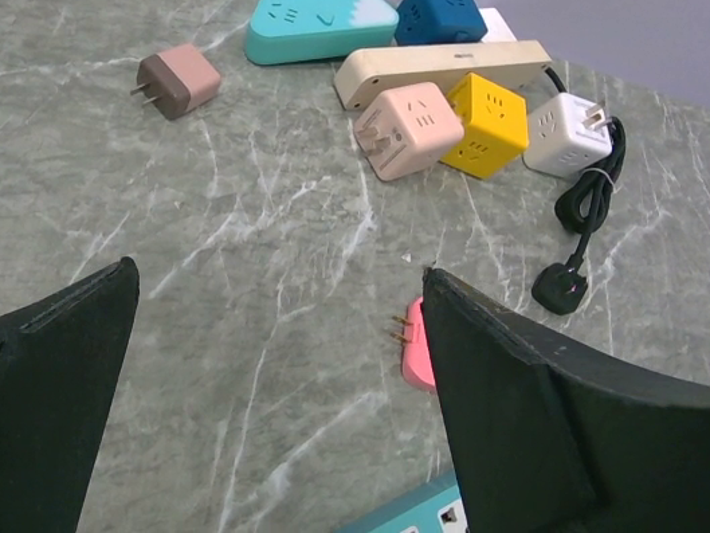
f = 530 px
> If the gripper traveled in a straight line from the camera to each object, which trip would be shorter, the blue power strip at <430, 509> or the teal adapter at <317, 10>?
the blue power strip
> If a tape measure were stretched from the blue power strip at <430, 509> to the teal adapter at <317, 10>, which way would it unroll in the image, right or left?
left
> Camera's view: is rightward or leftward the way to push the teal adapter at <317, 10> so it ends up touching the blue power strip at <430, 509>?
rightward
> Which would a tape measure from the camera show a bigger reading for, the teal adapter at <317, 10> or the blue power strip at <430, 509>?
the teal adapter
